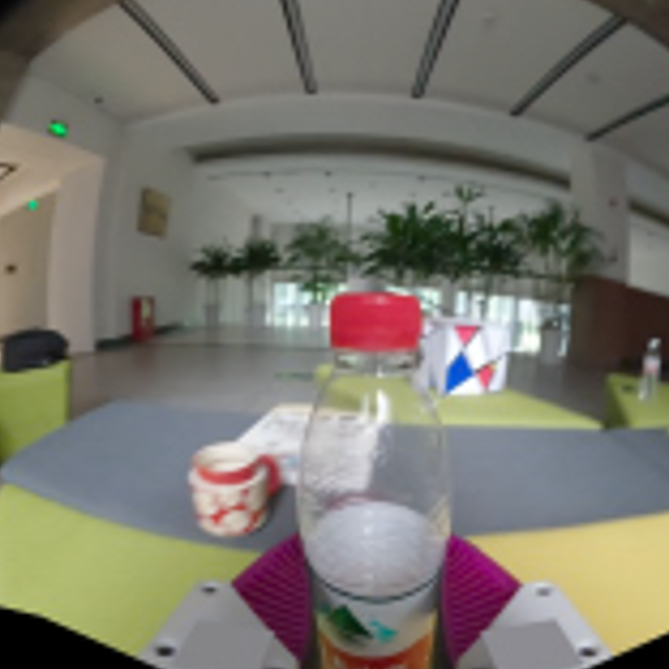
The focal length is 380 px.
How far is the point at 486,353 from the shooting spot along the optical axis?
1.032 m

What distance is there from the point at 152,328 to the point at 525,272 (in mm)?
5055

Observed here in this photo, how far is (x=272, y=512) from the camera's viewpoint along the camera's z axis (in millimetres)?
451

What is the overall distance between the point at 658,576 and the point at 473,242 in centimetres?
403.5

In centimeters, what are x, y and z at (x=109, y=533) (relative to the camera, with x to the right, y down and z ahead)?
(-29.7, 23.6, 35.9)

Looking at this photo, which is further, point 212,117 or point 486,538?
point 212,117

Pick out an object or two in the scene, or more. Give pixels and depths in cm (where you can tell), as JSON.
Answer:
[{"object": "table", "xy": [602, 486], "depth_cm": 47.7}, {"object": "clear plastic water bottle", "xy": [375, 465]}, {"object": "white paper", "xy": [280, 435], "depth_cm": 69.1}]

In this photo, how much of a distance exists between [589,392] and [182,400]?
3.319 m

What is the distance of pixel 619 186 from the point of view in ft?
11.931

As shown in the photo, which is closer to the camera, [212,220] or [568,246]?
[568,246]

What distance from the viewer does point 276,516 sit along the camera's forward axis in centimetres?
44.1

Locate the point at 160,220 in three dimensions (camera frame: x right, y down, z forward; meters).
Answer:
(-2.697, -1.818, 5.173)

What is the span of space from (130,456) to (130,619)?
0.399 metres

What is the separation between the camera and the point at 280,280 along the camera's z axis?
6.910 m

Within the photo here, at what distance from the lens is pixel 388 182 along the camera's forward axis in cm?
693.7

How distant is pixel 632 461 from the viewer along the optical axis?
565 mm

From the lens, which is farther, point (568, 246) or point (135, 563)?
point (568, 246)

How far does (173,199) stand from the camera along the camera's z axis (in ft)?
17.765
